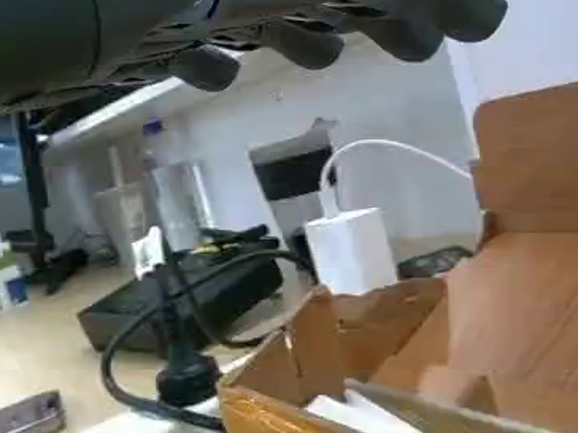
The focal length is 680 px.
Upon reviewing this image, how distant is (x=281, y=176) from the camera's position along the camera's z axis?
2.276 ft

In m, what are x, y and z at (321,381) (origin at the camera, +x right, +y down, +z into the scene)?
(0.012, 0.062, 0.255)

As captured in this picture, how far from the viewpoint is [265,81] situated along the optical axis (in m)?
0.91

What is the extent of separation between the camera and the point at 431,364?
0.837ft

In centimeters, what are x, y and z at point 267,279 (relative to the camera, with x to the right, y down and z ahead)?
(-1.8, 5.6, 59.8)

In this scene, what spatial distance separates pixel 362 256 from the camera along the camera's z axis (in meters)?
0.40

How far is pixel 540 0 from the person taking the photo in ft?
1.54

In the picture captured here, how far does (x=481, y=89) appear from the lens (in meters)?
0.44

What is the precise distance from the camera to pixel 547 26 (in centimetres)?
47.5

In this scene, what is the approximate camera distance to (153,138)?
1135 millimetres

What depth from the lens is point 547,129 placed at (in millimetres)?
266
